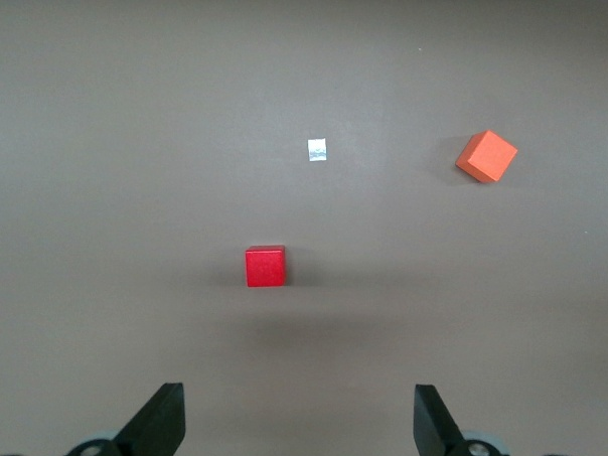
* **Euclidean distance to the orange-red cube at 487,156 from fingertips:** 44.3 centimeters
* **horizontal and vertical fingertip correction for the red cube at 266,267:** left: 6.8 centimeters and up: 0.3 centimeters
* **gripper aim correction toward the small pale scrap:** right: 0.0 centimeters and up: 16.1 centimeters
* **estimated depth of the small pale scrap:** 54.5 centimeters
